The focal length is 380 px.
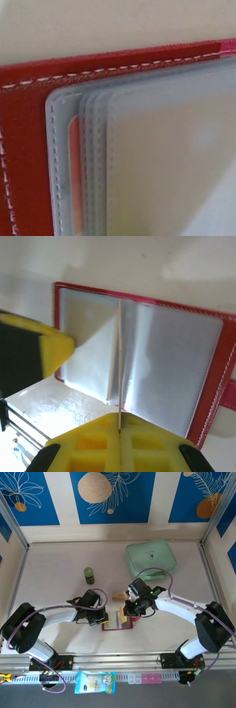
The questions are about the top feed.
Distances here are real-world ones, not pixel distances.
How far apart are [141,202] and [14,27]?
0.151 ft

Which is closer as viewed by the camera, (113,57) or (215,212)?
(113,57)

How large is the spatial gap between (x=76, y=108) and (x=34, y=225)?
2.6cm

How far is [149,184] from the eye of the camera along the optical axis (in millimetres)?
85

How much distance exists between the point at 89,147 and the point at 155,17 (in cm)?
3.2

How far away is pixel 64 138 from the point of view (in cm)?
7.2

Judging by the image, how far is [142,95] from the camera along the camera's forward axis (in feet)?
0.248

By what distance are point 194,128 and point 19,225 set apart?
4.3cm

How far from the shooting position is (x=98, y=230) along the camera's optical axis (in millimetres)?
82

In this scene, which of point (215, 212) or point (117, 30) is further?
point (215, 212)

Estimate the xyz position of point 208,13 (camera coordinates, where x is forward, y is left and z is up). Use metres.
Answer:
(0.091, -0.022, 0.025)

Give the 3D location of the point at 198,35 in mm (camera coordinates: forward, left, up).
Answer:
(91, -20, 20)

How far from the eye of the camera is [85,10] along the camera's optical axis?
74 millimetres

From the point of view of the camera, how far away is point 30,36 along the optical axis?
7.0 cm

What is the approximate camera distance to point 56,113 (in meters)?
0.070

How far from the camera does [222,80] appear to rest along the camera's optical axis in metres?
0.087

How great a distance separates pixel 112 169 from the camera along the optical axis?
0.078 metres

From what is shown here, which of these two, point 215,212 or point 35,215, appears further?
point 215,212

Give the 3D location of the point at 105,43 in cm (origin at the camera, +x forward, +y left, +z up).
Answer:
(7.9, 0.3, 1.5)

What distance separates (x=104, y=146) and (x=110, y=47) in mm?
21
